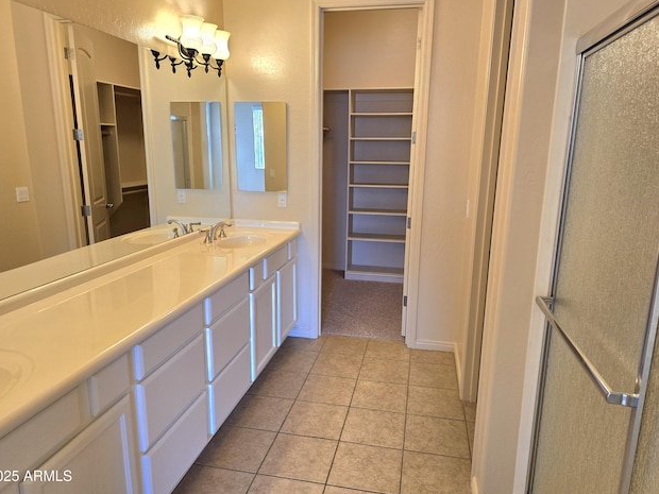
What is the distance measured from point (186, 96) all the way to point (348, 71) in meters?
2.20

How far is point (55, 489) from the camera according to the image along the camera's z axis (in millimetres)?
1108

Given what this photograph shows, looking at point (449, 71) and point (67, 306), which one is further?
point (449, 71)

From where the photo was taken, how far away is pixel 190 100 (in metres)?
2.86

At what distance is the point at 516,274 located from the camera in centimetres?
155

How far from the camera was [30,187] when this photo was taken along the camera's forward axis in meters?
1.66

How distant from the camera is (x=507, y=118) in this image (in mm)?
1613

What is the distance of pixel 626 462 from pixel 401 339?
8.25ft

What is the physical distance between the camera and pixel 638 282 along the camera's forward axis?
98cm

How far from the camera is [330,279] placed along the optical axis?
496cm

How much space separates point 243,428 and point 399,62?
12.0 ft

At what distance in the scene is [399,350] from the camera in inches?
129

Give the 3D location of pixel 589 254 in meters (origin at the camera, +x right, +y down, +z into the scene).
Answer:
(0.73, 0.02, 1.25)

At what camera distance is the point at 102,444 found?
1.28 meters

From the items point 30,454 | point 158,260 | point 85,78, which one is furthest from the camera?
point 158,260

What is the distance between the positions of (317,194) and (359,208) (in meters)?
1.84

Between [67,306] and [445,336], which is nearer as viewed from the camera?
[67,306]

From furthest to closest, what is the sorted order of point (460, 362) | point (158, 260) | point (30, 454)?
point (460, 362) > point (158, 260) > point (30, 454)

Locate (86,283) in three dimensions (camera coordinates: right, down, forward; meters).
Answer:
(-1.05, 0.16, 1.89)

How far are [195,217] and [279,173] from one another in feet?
2.34

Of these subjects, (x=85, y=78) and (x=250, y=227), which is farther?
(x=250, y=227)

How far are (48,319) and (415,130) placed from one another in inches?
95.5

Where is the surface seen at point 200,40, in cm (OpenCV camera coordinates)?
(-81, -130, 275)
